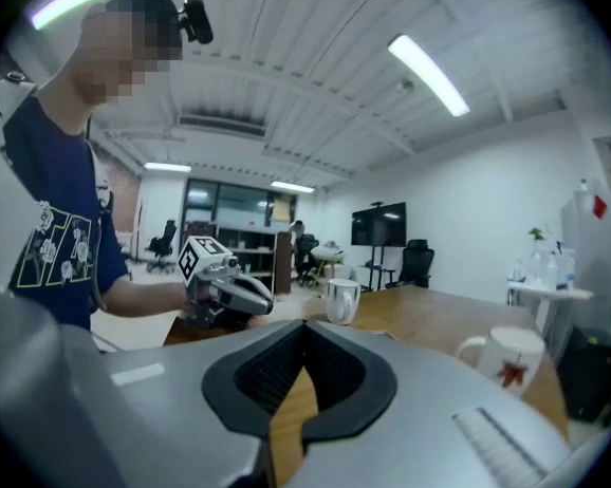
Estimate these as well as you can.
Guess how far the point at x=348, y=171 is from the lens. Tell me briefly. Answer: Seen from the camera, the point at x=348, y=171 lies at a depth of 407.4 cm.
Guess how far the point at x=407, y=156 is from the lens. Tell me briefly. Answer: Seen from the camera, the point at x=407, y=156 lies at a depth of 271.4 cm.
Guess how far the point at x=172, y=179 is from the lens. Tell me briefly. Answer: Seen from the camera, the point at x=172, y=179 lies at a depth of 341.1 cm.
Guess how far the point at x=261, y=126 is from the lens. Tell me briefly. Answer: Seen from the camera, the point at x=261, y=126 lies at a depth of 255.5 cm.
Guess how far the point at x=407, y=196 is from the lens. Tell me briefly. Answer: Seen from the camera, the point at x=407, y=196 lies at a depth of 271.6 cm.
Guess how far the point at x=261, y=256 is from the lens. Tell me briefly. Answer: Seen from the camera, the point at x=261, y=256 lies at a depth of 215.0 cm.
